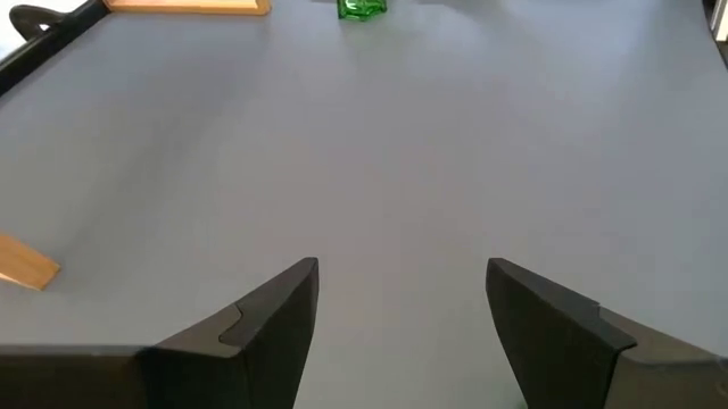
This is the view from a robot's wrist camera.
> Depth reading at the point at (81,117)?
About 37.1 centimeters
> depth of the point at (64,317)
About 23.9 centimeters
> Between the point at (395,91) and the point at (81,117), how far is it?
About 31.9 centimeters
